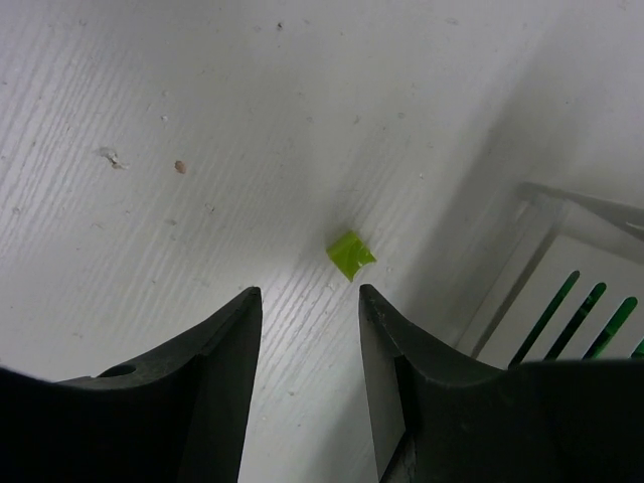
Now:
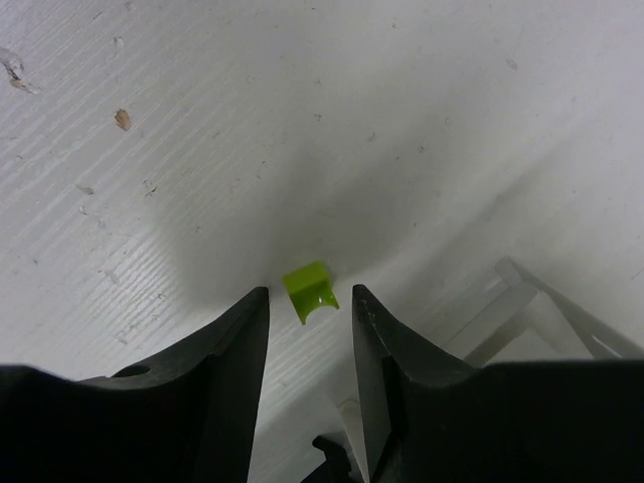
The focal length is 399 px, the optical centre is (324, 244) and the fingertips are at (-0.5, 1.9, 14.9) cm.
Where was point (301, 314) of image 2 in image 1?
[348, 275]
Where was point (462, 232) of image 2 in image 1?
[469, 171]
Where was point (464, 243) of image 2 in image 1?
[475, 179]
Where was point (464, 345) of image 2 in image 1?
[510, 276]
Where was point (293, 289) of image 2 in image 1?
[334, 255]
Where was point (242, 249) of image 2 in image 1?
[287, 235]
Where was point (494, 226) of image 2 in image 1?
[498, 157]
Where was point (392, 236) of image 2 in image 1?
[405, 192]
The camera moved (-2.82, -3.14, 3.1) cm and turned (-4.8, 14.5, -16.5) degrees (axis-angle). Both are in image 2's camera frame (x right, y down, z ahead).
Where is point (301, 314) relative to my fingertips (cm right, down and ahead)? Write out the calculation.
In image 1: (348, 275)
Lens distortion: small
Without the rotation = (348, 275) rotated by (4.8, -14.5, 16.5) degrees = (242, 233)
Shift in y = 233 - 314 = -81 px
Pixels from centre = 233 - 244 = -11 px
Depth = (focal length * move down - pixels from centre * move ahead) / shift = (399 * (-3.14) - (-11) * 3.1) / (-81) = (-1252.86 - (-34.1)) / (-81) = -1218.76 / (-81) = 15.0 cm
Right of the camera = (x - centre x) * depth / focal length = (301 - 324) * 15.0 / 399 = -0.9 cm
Down from the camera = (y - centre y) * depth / focal length = (314 - 244) * 15.0 / 399 = 2.6 cm
Offset = (right, down, depth) - fingertips = (-0.9, 2.6, 15.0) - (-0.5, 1.9, 14.9) = (-0.4, 0.7, 0.1) cm
Between the fingers? yes
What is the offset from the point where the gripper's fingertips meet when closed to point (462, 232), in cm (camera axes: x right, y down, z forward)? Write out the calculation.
In image 1: (469, 171)
Lens distortion: small
Without the rotation = (469, 171) rotated by (4.8, -14.5, 16.5) degrees = (383, 170)
Shift in x = 383 - 462 = -79 px
Pixels from centre = 383 - 324 = 59 px
Depth = (focal length * move right - pixels from centre * move ahead) / shift = (399 * (-2.82) - 59 * 3.1) / (-79) = (-1125.18 - 182.9) / (-79) = -1308.08 / (-79) = 16.6 cm
Right of the camera = (x - centre x) * depth / focal length = (462 - 324) * 16.6 / 399 = 5.7 cm
Down from the camera = (y - centre y) * depth / focal length = (232 - 244) * 16.6 / 399 = -0.5 cm
Offset = (right, down, depth) - fingertips = (5.7, -0.5, 16.6) - (-0.5, 1.9, 14.9) = (6.2, -2.4, 1.7) cm
Between the fingers? no
